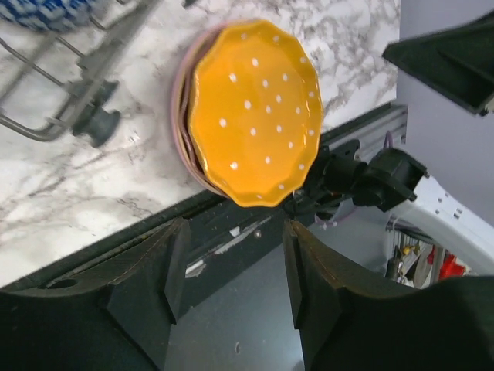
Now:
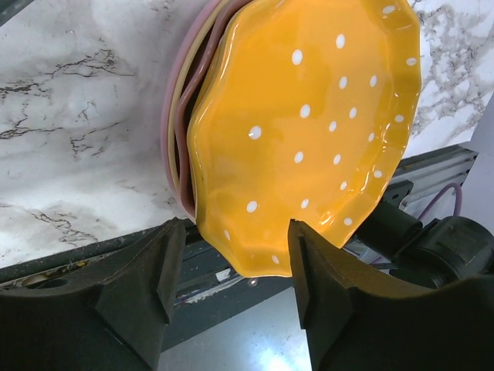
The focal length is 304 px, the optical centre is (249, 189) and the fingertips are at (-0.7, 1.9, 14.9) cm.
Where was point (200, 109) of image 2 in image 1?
[191, 121]
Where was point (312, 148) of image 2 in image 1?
[259, 124]
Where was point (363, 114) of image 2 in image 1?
[286, 98]
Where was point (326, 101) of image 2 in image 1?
[258, 96]
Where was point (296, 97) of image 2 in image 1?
[240, 99]
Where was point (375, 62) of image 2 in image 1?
[281, 66]
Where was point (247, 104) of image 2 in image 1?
[214, 109]
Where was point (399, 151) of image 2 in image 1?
[319, 114]
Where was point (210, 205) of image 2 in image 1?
[210, 169]
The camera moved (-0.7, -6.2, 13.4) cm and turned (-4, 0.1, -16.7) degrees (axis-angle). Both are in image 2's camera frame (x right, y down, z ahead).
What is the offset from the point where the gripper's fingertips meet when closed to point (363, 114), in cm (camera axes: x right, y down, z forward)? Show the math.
In image 1: (286, 98)
Lens distortion: small
Without the rotation = (286, 98) rotated by (4, -0.1, 16.7) degrees = (315, 90)
Disparity in x = 315 - 363 = -48 px
Pixels from centre = 315 - 249 = 66 px
Depth = (focal length · move right - pixels from centre · move ahead) / disparity = (304 · (-0.7) - 66 · 13.4) / (-48) = (-212.8 - 884.4) / (-48) = -1097.2 / (-48) = 22.9 cm
Right of the camera = (x - centre x) · depth / focal length = (363 - 249) · 22.9 / 304 = 8.6 cm
Down from the camera = (y - centre y) · depth / focal length = (114 - 189) · 22.9 / 304 = -5.6 cm
From the fingertips = (right, down, depth) - fingertips = (8.6, -5.6, 22.9) - (-0.7, 1.9, 14.9) = (9.3, -7.5, 8.0) cm
Between the fingers? no
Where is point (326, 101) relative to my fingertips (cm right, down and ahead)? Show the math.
In image 1: (258, 96)
Lens distortion: small
Without the rotation = (258, 96) rotated by (4, -0.1, 16.7) degrees = (288, 79)
Disparity in x = 288 - 326 = -38 px
Pixels from centre = 288 - 249 = 39 px
Depth = (focal length · move right - pixels from centre · move ahead) / disparity = (304 · (-0.7) - 39 · 13.4) / (-38) = (-212.8 - 522.6) / (-38) = -735.4 / (-38) = 19.4 cm
Right of the camera = (x - centre x) · depth / focal length = (326 - 249) · 19.4 / 304 = 4.9 cm
Down from the camera = (y - centre y) · depth / focal length = (101 - 189) · 19.4 / 304 = -5.6 cm
From the fingertips = (right, down, depth) - fingertips = (4.9, -5.6, 19.4) - (-0.7, 1.9, 14.9) = (5.6, -7.5, 4.5) cm
Between the fingers? no
